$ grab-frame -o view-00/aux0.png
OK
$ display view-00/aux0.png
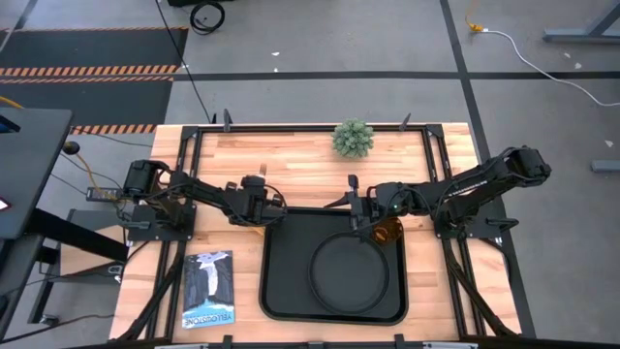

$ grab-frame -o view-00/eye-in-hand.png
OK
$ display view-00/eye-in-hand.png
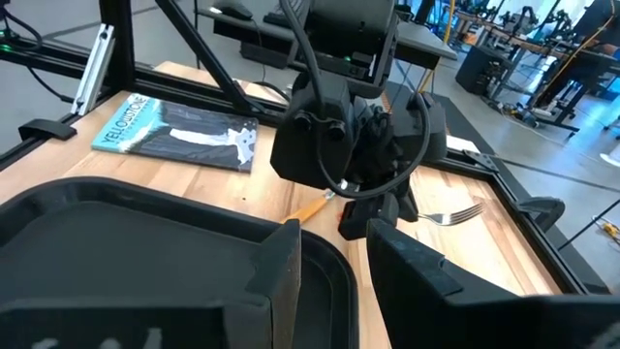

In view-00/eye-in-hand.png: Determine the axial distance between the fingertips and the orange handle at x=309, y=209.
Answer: 287 millimeters.
